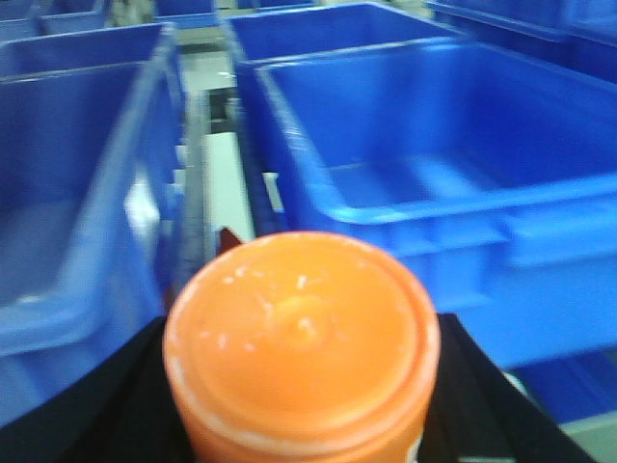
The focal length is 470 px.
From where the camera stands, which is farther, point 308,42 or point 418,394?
point 308,42

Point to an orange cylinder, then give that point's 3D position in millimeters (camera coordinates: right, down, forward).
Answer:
(301,338), at (1, 22, 83)

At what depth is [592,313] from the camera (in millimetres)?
344

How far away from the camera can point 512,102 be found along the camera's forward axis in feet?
1.94

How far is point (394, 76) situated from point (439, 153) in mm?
140

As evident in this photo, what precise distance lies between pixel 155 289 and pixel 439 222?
216 millimetres

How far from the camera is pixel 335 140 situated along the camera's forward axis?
2.229ft

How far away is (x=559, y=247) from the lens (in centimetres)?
28.6

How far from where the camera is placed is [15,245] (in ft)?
1.85

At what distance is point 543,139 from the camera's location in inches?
21.54

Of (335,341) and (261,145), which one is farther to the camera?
(261,145)

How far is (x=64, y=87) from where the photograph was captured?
0.59 metres

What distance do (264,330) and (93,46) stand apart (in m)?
0.93

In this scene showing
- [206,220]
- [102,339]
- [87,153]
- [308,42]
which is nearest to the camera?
[102,339]

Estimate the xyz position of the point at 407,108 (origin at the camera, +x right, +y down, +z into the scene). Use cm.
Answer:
(15.6, -14.4, 67.9)

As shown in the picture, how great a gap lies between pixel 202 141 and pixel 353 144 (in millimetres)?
228

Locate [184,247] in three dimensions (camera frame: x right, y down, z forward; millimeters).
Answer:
(-115, 38, 484)

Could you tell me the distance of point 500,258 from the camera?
0.30 meters
